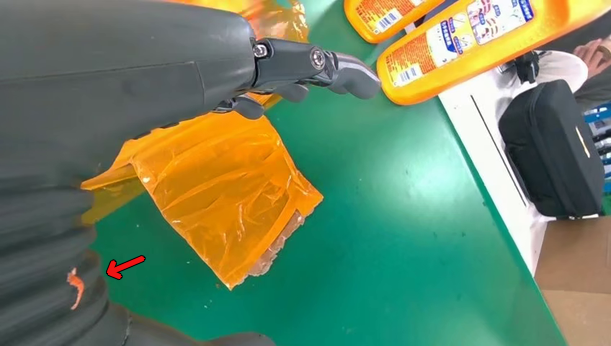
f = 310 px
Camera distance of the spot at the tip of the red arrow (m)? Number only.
0.206
